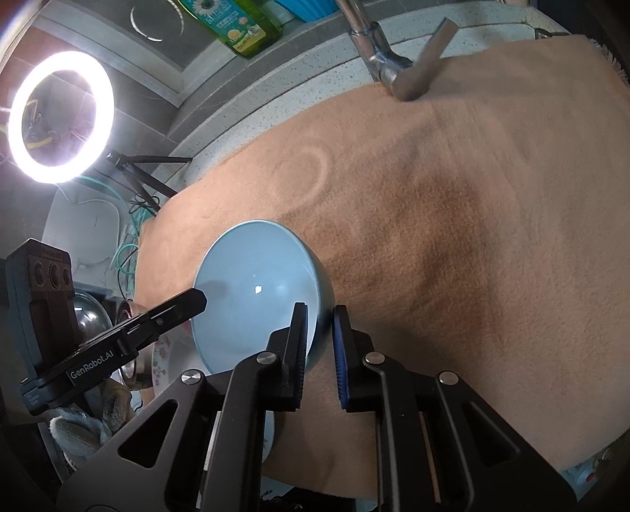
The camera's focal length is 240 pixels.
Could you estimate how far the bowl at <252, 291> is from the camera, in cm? Estimated at 16.8 centimetres.
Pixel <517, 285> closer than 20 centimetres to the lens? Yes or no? Yes.
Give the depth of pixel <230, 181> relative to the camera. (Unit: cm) Approximately 30.6 centimetres.
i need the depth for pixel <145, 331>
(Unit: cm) Roughly 11.5 centimetres.
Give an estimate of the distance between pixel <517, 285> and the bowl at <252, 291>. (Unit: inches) Approximately 7.4 inches.
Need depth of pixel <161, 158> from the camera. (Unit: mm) Roughly 413 millimetres.
